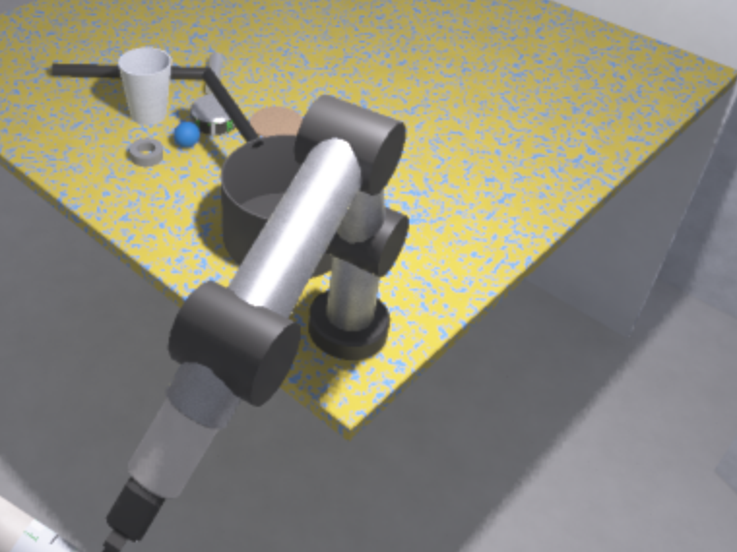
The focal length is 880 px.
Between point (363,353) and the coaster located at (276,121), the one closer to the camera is point (363,353).
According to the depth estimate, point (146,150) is 1.44 m from the camera.
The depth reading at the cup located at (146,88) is 1.43 m.
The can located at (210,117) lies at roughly 1.47 m from the camera.
